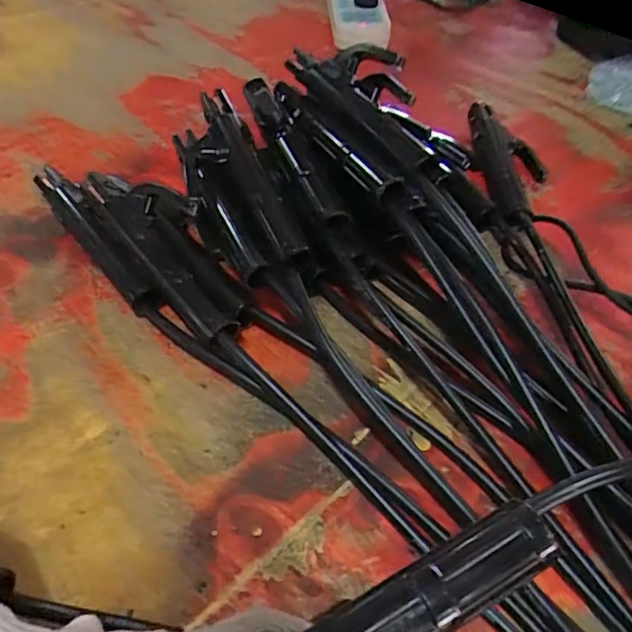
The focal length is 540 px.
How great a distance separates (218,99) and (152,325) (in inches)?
8.15

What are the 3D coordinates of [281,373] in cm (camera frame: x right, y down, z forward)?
(-2.6, 4.3, 39.8)

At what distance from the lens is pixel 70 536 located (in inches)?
12.67

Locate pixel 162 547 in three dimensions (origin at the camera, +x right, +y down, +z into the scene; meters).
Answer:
(-0.092, 0.139, 0.320)

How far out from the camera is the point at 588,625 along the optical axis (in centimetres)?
30.8

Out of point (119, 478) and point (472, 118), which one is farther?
point (472, 118)

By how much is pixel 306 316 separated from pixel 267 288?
0.035m

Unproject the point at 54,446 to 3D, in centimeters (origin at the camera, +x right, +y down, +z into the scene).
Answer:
(-17.4, 8.7, 35.6)

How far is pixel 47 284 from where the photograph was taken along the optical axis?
1.451ft

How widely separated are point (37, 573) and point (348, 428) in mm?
208

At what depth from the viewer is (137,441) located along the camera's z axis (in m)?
0.360

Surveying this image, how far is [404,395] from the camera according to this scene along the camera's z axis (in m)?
0.396

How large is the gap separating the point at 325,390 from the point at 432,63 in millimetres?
555

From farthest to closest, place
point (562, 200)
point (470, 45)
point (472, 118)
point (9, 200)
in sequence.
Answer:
point (470, 45)
point (472, 118)
point (562, 200)
point (9, 200)

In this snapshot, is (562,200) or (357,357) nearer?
(357,357)

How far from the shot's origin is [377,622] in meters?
0.210

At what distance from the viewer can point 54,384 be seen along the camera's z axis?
15.15 inches

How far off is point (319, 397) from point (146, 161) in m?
0.317

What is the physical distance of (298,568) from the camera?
0.319 meters

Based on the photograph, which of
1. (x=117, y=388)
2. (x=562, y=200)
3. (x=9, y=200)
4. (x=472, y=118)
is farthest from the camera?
(x=472, y=118)

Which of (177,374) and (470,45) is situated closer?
(177,374)

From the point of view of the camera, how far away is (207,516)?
33.3 centimetres

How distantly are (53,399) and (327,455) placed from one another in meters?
0.197
